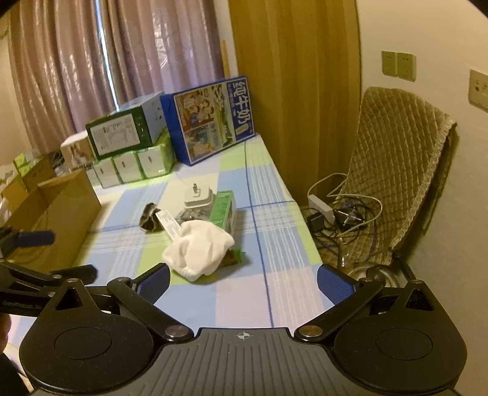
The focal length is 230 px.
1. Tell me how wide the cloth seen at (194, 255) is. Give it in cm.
7
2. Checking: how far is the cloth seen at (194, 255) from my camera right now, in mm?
328
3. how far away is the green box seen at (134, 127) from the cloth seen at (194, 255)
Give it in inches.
18
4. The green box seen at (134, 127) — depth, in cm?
56
